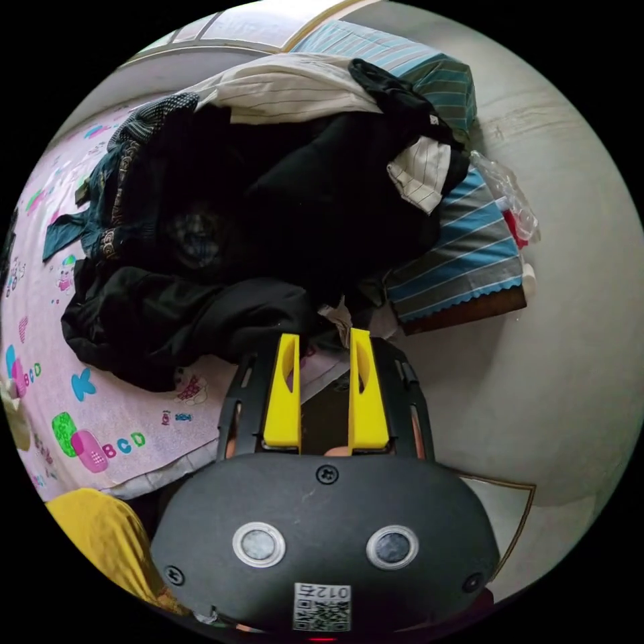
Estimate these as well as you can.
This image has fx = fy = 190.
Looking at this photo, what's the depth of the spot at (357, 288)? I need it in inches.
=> 21.2
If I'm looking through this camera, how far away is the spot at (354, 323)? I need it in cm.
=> 55.0
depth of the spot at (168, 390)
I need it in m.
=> 0.329
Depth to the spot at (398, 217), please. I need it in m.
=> 0.360
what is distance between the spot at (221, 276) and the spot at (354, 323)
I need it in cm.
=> 37.6
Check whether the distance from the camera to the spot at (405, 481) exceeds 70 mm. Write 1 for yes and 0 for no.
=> 0
